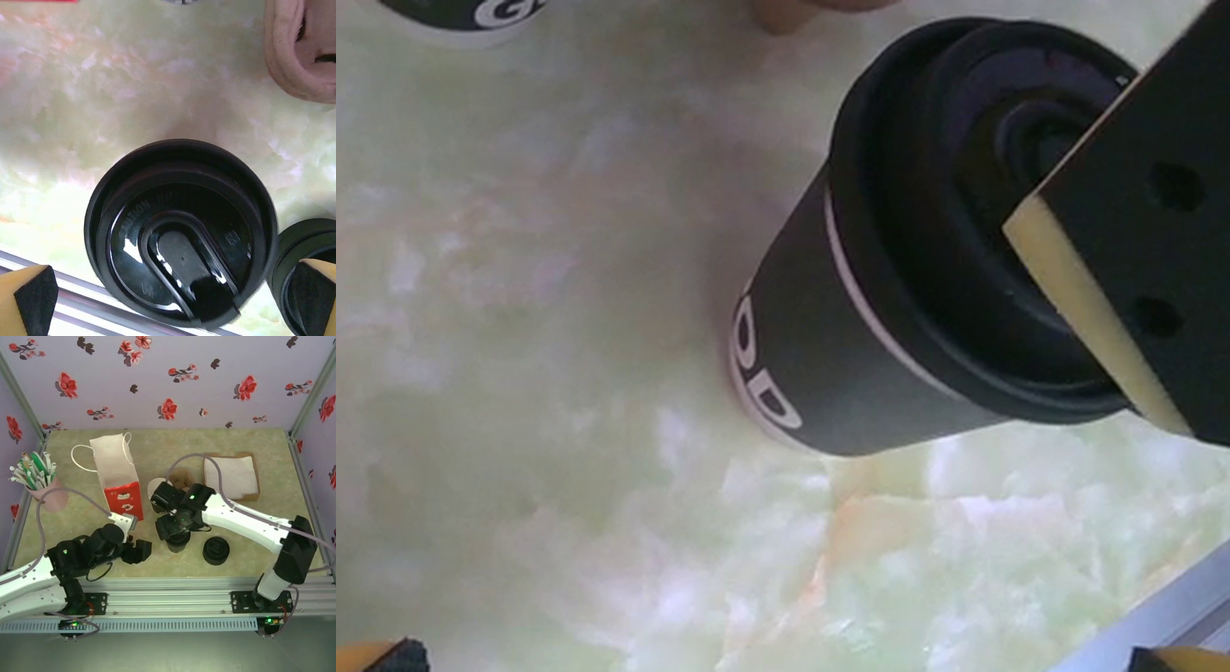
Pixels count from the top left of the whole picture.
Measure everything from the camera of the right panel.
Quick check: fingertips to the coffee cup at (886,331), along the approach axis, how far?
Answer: About 8.9 centimetres.
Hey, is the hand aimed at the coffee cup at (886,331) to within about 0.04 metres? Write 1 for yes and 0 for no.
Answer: 1
